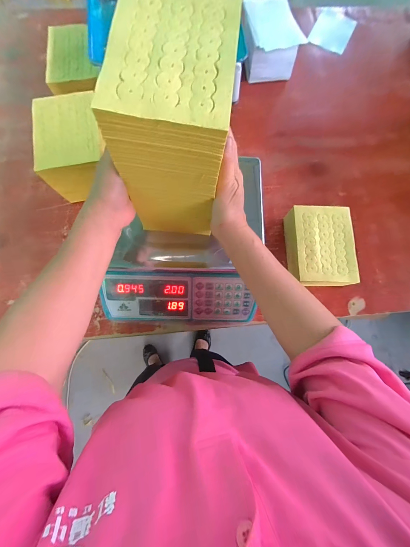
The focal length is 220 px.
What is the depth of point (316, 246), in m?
0.437
